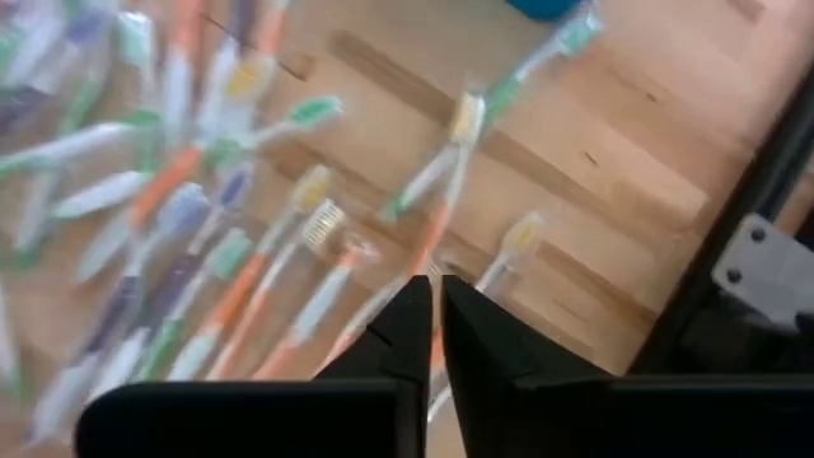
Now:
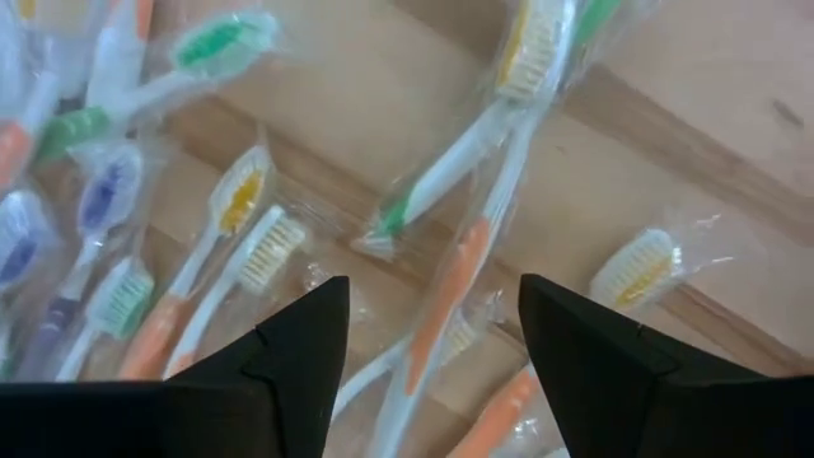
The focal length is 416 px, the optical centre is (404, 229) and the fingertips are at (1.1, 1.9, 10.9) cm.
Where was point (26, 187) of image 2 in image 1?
[192, 181]
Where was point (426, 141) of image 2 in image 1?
[411, 165]
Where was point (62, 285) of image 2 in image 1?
[191, 245]
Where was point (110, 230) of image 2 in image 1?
[230, 211]
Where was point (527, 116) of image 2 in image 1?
[463, 153]
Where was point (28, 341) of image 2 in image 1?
[162, 281]
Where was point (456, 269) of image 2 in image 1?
[428, 236]
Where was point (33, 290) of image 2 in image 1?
[175, 247]
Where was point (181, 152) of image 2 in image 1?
[271, 168]
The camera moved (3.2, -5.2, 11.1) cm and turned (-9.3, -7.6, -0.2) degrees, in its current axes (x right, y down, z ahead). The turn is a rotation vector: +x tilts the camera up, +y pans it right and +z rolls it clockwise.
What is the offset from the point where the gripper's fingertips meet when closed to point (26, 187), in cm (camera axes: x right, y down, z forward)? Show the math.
Same point in image 1: (192, 181)
Lens distortion: small
With the camera's turn undone = (192, 181) rotated by (9.3, 7.6, 0.2) degrees = (252, 115)
Shift in x = 252 − 26 = 226 px
Pixels from centre = 252 − 404 = -152 px
Depth = (focal length × move right − pixels from centre × move ahead) / shift = (416 × 3.2 − (-152) × 11.1) / 226 = (1331.2 − (-1687.2)) / 226 = 3018.4 / 226 = 13.4 cm
Right of the camera ≈ -12.4 cm
Down from the camera ≈ -1.4 cm
Offset = (right, down, depth) − fingertips = (-12.4, -1.4, 13.4) − (1.1, 1.9, 10.9) = (-13.5, -3.3, 2.5) cm
Would closing now pinch that exact spot? no
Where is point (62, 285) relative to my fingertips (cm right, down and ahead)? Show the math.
Same point in image 1: (191, 245)
Lens distortion: small
With the camera's turn undone = (191, 245) rotated by (9.3, 7.6, 0.2) degrees = (256, 177)
Shift in x = 256 − 62 = 194 px
Pixels from centre = 256 − 404 = -148 px
Depth = (focal length × move right − pixels from centre × move ahead) / shift = (416 × 3.2 − (-148) × 11.1) / 194 = (1331.2 − (-1642.8)) / 194 = 2974 / 194 = 15.3 cm
Right of the camera ≈ -12.8 cm
Down from the camera ≈ 2.1 cm
Offset = (right, down, depth) − fingertips = (-12.8, 2.1, 15.3) − (1.1, 1.9, 10.9) = (-13.9, 0.2, 4.4) cm
Would closing now pinch that exact spot? no
